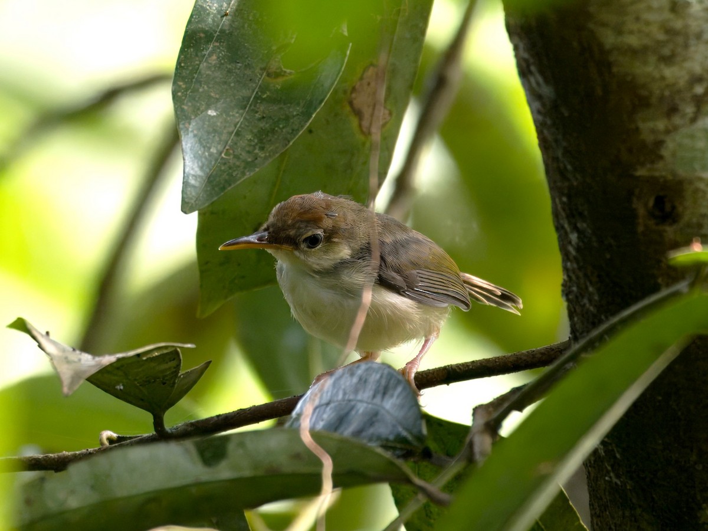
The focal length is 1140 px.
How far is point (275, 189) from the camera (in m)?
0.346
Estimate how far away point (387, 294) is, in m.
0.386
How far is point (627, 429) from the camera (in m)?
0.286
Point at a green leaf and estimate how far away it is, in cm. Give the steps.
Location: (123, 370)
Edges: (9, 326), (192, 386)
Span in pixels = √((192 - 9)² + (386 - 326)²) = 193 px
Physical span ≈ 4.5 cm
Distance = focal length · physical span / span in pixels = 1140 · 4.5 / 193 = 26.6 cm
